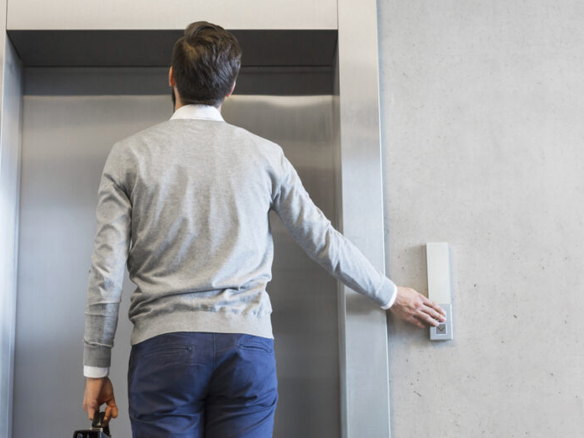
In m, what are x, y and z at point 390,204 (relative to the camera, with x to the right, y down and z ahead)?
(0.29, -0.04, 2.19)

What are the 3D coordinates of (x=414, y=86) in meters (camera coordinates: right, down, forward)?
(0.37, -0.39, 2.24)

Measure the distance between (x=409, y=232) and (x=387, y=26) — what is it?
2.05 ft

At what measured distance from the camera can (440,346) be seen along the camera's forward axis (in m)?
2.14

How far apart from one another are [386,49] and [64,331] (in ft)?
4.21

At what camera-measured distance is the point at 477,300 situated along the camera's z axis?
7.10ft

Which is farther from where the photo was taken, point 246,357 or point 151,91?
point 151,91

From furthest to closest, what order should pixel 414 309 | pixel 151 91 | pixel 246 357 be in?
pixel 151 91, pixel 414 309, pixel 246 357

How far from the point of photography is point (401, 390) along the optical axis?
2128mm

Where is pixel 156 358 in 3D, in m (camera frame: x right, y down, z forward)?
(-0.27, 0.28, 1.56)

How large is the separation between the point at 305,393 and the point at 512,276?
72 cm

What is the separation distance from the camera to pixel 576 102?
2.24 metres

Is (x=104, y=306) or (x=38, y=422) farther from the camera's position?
(x=38, y=422)

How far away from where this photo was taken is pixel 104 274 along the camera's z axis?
1.64m

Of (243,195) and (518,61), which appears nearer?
(243,195)

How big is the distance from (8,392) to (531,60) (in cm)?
181

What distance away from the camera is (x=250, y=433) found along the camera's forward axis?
1581mm

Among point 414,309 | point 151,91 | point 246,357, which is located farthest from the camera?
point 151,91

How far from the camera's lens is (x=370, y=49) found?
2.21m

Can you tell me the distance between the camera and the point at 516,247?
2183 mm

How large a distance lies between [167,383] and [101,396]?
222mm

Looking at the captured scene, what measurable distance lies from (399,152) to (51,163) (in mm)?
1074

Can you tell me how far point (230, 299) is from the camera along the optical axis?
1.59 m
